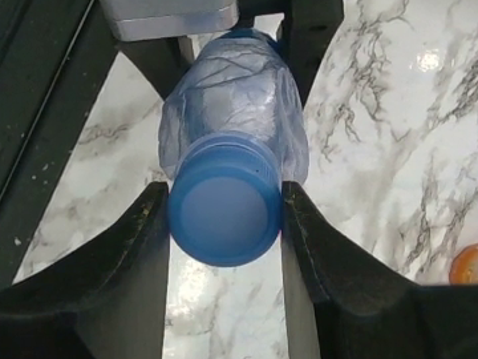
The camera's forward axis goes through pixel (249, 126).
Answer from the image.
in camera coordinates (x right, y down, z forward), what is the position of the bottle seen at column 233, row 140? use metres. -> (-0.005, 0.004, 0.149)
